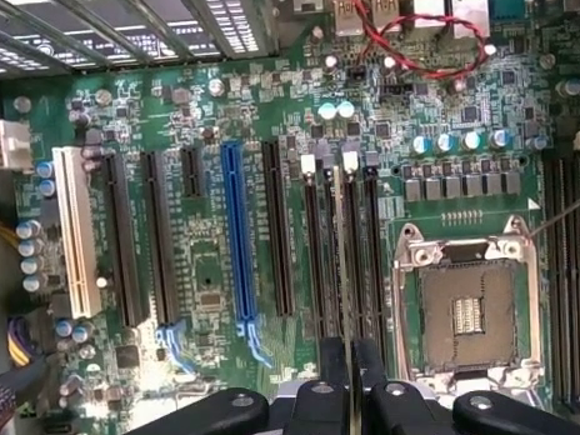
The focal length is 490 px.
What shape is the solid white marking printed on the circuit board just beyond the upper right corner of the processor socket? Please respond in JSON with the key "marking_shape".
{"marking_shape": "triangle"}
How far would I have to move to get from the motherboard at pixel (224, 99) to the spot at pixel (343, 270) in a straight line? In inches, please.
I'd say 4.2 inches.
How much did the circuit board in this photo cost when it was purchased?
The purchase price of the circuit board cannot be determined from the photo.
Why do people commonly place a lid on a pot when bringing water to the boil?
A lid traps heat and steam, so the water boils sooner and less energy is used.
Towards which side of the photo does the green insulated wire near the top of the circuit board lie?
The wire is red, not green.
